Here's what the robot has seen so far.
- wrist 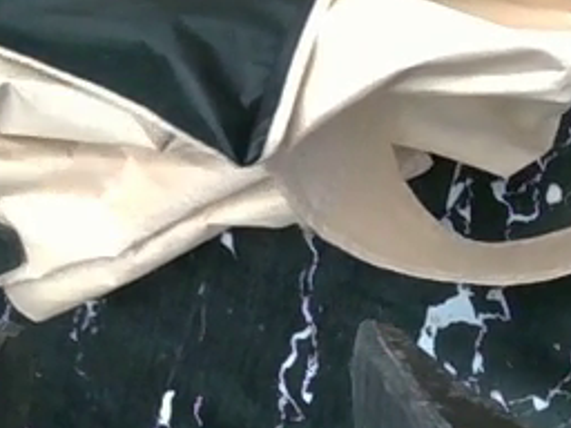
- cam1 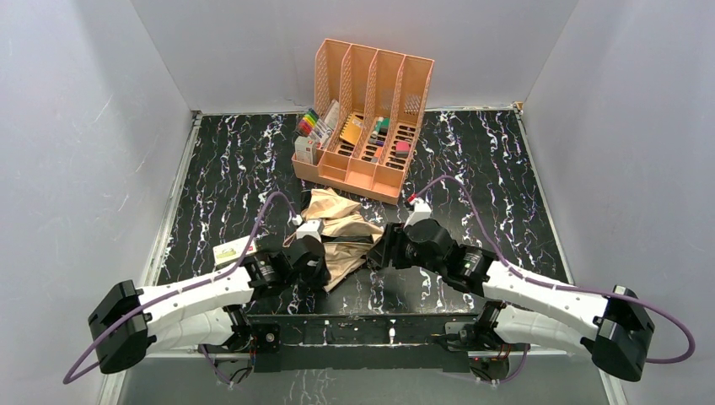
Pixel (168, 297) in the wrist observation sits 303 mm from the camera.
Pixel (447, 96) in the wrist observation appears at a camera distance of 190 mm.
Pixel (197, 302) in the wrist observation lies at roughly 298 mm from the camera.
